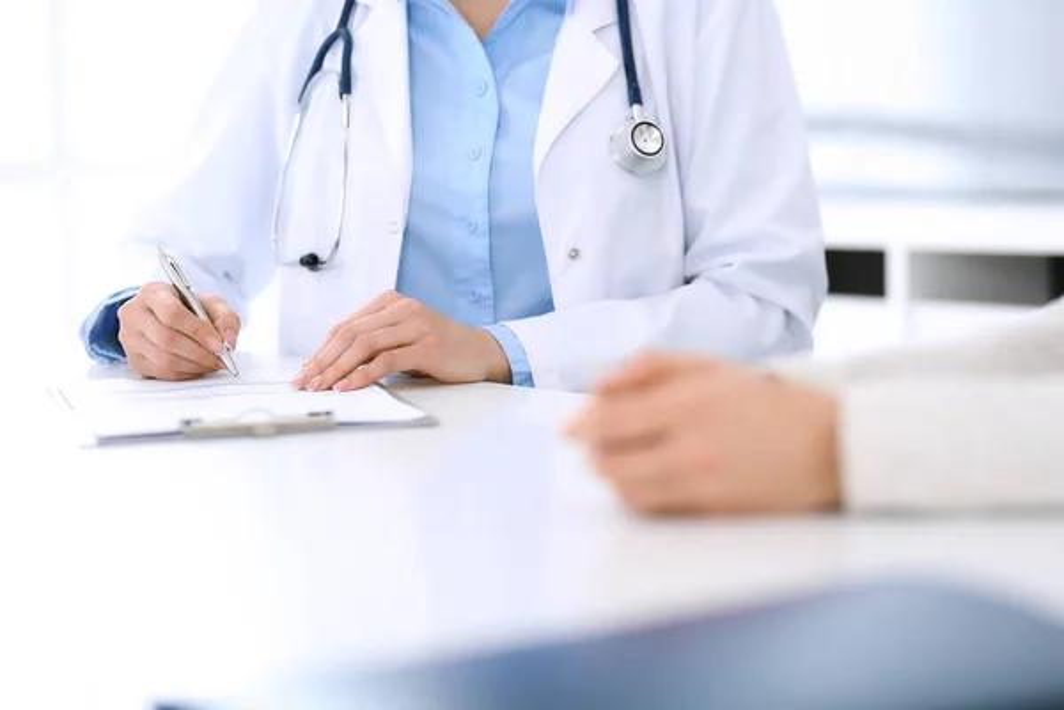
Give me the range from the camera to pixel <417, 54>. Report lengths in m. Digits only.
1.93

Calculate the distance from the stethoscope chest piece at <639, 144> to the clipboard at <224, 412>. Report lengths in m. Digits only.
0.50

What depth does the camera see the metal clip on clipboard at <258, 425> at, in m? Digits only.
1.40

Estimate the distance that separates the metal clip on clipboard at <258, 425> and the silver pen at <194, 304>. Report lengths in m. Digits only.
0.31

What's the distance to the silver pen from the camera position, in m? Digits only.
1.69

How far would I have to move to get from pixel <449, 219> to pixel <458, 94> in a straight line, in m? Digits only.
0.11

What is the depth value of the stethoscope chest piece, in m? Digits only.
1.81

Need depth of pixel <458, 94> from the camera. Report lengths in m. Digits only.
1.90

